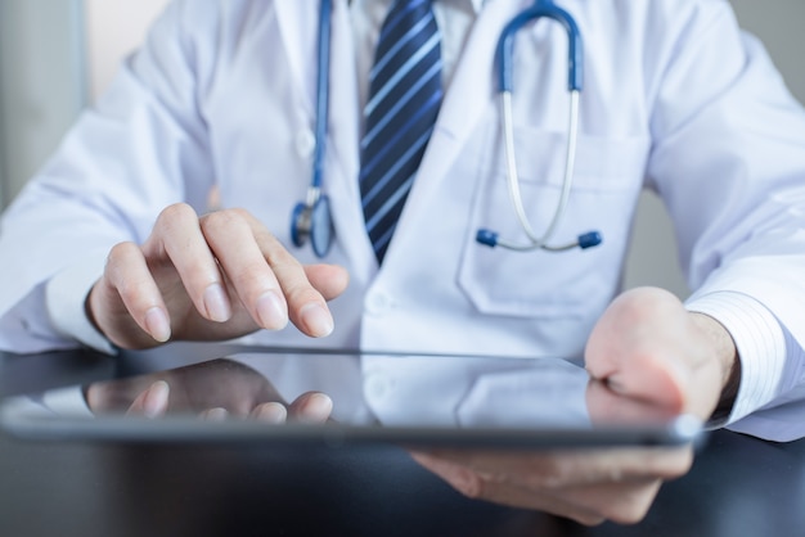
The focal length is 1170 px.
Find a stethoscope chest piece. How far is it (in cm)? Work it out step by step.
Location: (313, 225)
Edges: (310, 203), (318, 256)
Apparent span = sqrt((318 - 310)^2 + (256 - 203)^2) = 54 px
Physical span: about 4.3 cm
Depth = focal length * physical span / apparent span = 1170 * 4.3 / 54 = 93.2 cm
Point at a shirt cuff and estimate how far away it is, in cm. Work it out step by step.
Location: (749, 346)
Edges: (728, 292), (768, 402)
Apparent span = sqrt((768 - 728)^2 + (402 - 292)^2) = 117 px
Physical span: about 7.1 cm
Depth = focal length * physical span / apparent span = 1170 * 7.1 / 117 = 71.0 cm
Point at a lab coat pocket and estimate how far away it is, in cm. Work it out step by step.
Location: (540, 203)
Edges: (493, 314), (614, 139)
Apparent span = sqrt((614 - 493)^2 + (314 - 139)^2) = 213 px
Physical span: about 17.2 cm
Depth = focal length * physical span / apparent span = 1170 * 17.2 / 213 = 94.5 cm
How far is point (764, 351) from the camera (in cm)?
70.1
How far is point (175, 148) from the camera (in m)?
1.06
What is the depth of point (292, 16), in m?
1.00
